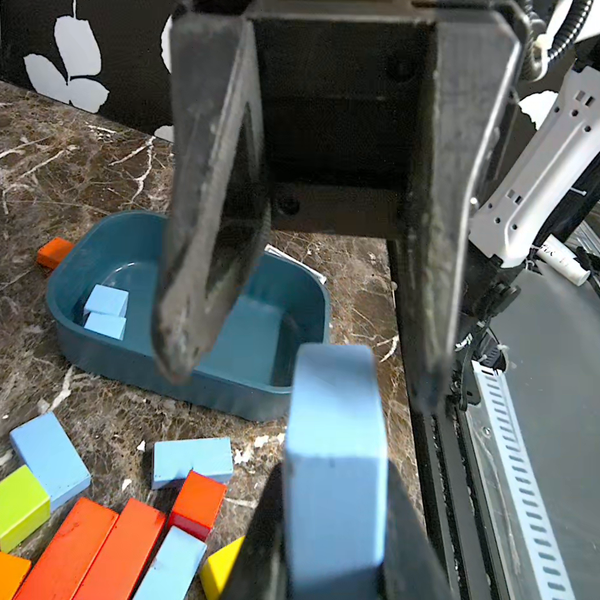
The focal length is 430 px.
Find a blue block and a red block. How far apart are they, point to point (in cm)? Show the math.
Blue block: at (48, 454), depth ≈ 30.4 cm
Red block: at (48, 590), depth ≈ 25.4 cm
Difference in the image plane ≈ 6.1 cm
Depth difference = 30.4 - 25.4 = 5.0 cm
Straight-line distance = √(difference in the image plane² + depth difference²) = √(6.1² + 5.0²) = 7.9 cm
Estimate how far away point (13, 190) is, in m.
0.501
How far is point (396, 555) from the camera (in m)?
0.069
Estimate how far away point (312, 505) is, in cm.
6.7
